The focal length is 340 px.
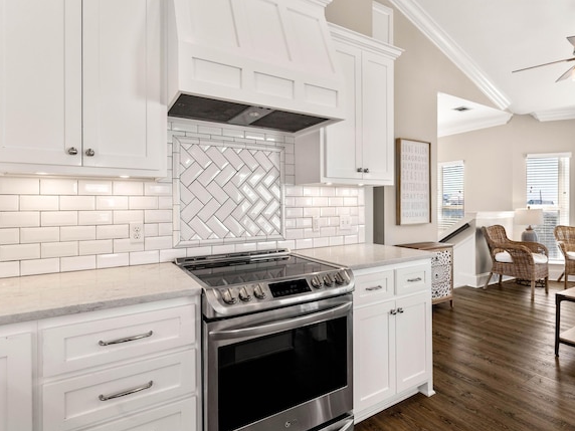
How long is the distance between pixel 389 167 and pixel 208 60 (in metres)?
1.64

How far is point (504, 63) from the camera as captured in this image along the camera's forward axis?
4547 mm

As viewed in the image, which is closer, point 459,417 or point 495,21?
point 459,417

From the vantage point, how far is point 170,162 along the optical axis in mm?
2031

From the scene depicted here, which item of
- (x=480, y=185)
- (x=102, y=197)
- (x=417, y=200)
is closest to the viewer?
(x=102, y=197)

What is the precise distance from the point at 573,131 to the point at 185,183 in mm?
6696

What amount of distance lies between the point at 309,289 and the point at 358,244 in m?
1.27

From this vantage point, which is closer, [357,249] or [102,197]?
[102,197]

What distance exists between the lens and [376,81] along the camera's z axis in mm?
2554

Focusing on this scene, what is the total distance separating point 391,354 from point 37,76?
2397 mm

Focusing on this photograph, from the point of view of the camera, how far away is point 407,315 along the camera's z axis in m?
2.27

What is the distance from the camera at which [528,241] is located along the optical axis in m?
5.50

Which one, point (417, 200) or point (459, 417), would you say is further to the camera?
point (417, 200)

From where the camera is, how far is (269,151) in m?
2.42

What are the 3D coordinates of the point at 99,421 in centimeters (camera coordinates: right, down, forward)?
(-73, 79, 131)

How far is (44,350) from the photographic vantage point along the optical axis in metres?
1.21

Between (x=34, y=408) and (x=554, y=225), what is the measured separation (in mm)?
7291

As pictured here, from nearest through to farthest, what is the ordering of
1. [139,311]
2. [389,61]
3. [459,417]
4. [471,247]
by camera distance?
1. [139,311]
2. [459,417]
3. [389,61]
4. [471,247]

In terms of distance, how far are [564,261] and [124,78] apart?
22.7ft

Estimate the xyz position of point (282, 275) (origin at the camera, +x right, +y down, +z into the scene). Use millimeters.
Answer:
(-25, 309, 1753)

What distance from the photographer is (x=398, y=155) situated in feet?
12.3

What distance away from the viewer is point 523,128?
6032 millimetres

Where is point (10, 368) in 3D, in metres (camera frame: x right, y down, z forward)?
(-0.95, 0.52, 1.15)
